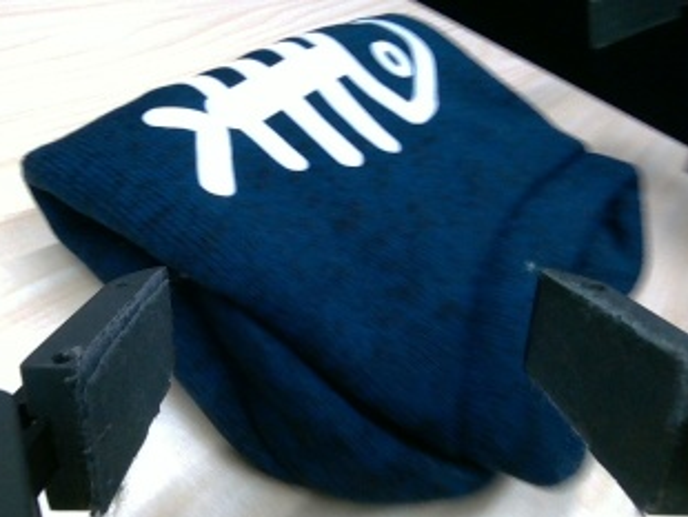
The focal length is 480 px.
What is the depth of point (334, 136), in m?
0.163
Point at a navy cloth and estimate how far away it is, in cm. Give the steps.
Location: (351, 194)
Edge pixels: (230, 65), (569, 473)
Size in pixels = sqrt((569 - 230)^2 + (473 - 65)^2) = 530 px
Physical size ≈ 15.7 cm
Distance from the camera = focal length * physical size / size in pixels = 480 * 15.7 / 530 = 14.2 cm
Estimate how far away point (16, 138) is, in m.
0.191
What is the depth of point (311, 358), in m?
0.116
